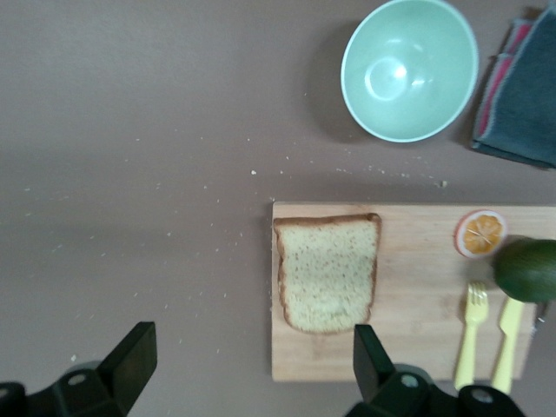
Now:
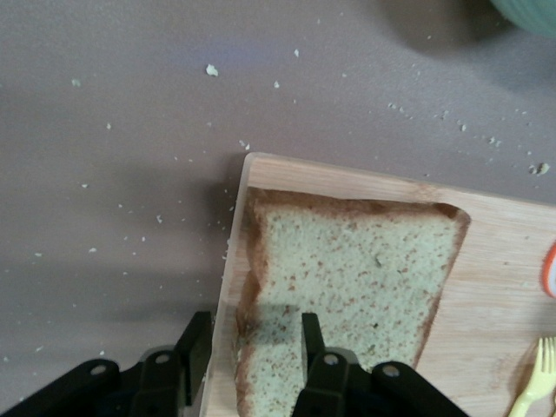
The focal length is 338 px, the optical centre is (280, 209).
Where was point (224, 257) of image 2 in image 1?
[271, 248]
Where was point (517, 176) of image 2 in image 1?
[427, 190]
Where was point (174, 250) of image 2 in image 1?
[249, 247]
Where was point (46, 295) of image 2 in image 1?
[202, 269]
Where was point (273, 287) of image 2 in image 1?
[288, 258]
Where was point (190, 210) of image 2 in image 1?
[253, 229]
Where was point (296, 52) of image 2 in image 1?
[287, 157]
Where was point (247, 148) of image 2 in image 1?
[273, 200]
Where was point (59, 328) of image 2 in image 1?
[207, 283]
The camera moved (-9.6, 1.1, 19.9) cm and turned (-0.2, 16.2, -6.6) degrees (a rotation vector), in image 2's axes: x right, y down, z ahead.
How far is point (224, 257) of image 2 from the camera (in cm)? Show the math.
In image 1: (271, 248)
Lens distortion: small
Without the rotation = (271, 248) rotated by (0.2, -16.2, 6.6) degrees = (167, 242)
Shift in x = 167 - 224 = -57 px
Pixels from centre = 167 - 280 = -113 px
Depth = (focal length · move right - pixels from centre · move ahead) / shift = (338 · (-9.6) - (-113) · 19.9) / (-57) = (-3244.8 - (-2248.7)) / (-57) = -996.1 / (-57) = 17.5 cm
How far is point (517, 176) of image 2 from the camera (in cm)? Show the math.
In image 1: (427, 190)
Lens distortion: small
Without the rotation = (427, 190) rotated by (0.2, -16.2, 6.6) degrees = (325, 201)
Shift in x = 325 - 517 = -192 px
Pixels from centre = 325 - 280 = 45 px
Depth = (focal length · move right - pixels from centre · move ahead) / shift = (338 · (-9.6) - 45 · 19.9) / (-192) = (-3244.8 - 895.5) / (-192) = -4140.3 / (-192) = 21.6 cm
